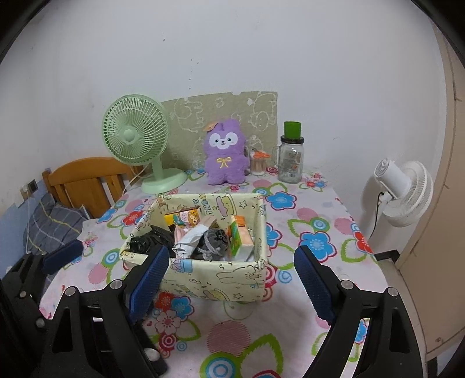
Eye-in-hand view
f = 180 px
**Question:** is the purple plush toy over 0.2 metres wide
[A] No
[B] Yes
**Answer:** A

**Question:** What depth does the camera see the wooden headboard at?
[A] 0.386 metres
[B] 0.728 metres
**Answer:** B

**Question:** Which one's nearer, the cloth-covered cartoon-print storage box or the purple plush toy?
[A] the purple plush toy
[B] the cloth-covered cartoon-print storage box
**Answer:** B

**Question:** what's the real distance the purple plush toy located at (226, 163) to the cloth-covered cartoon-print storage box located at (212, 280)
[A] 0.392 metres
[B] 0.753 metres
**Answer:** A

